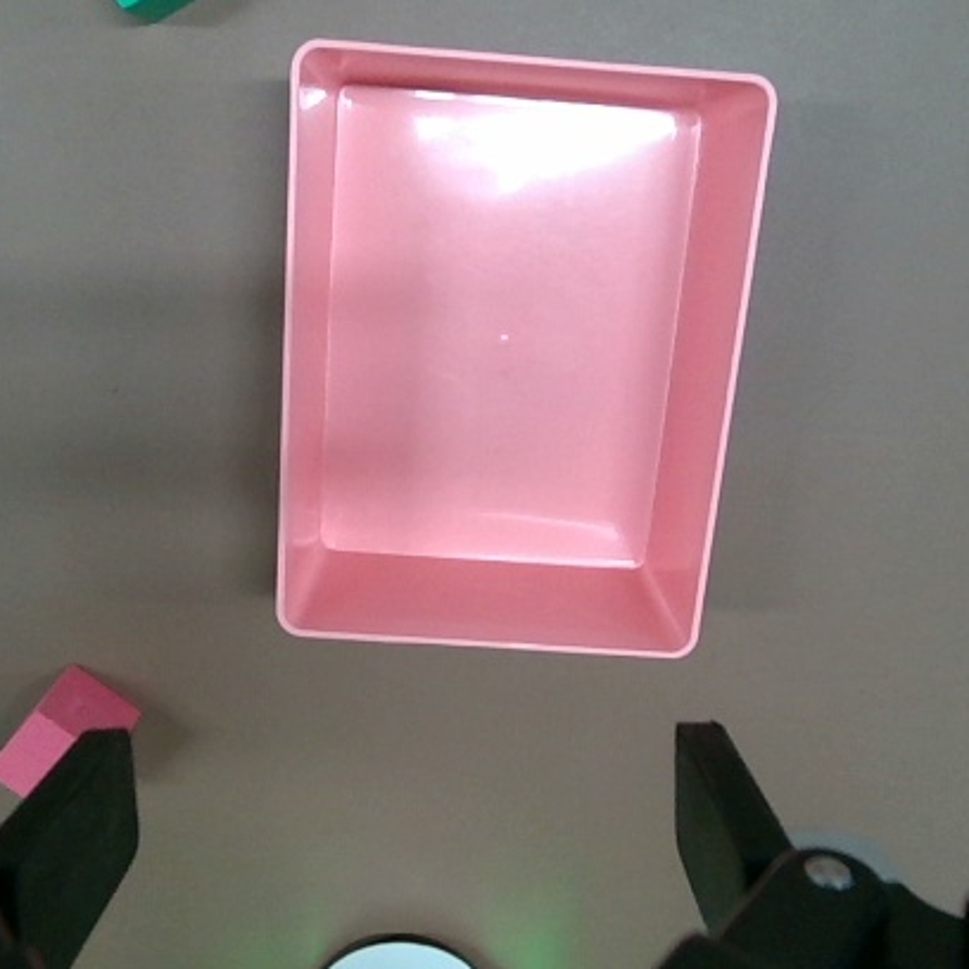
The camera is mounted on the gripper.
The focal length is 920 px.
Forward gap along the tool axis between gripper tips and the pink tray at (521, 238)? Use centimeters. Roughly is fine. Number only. 42
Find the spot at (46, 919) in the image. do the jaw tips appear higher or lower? higher
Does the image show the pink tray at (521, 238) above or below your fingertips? above
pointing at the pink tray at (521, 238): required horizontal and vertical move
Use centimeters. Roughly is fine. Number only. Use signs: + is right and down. (5, -11)
